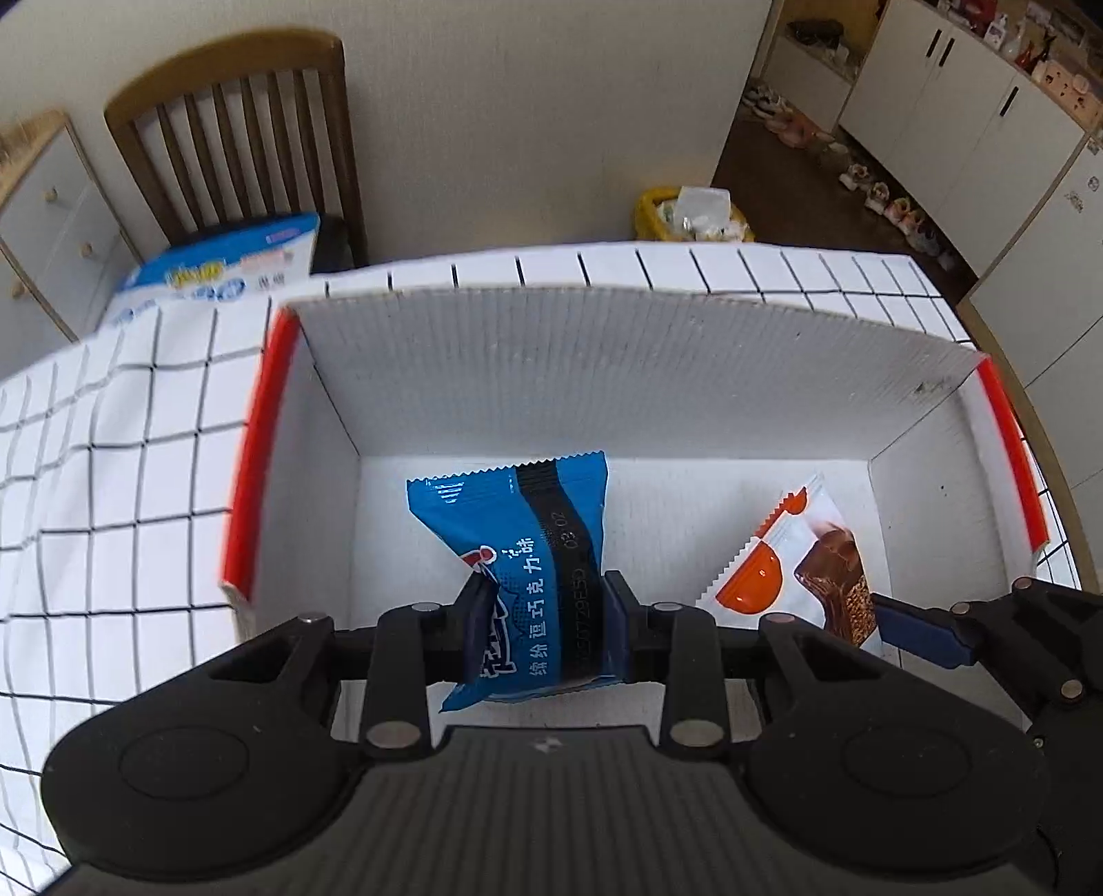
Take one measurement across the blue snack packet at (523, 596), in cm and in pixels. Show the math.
True size ≈ 6.8 cm
Opposite edges: (504, 467), (539, 697)
Size in the image = √((539 − 504)² + (697 − 467)²) = 233 px
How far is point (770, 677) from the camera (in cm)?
7.9
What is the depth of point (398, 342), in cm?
15.7
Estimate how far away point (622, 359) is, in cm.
17.2
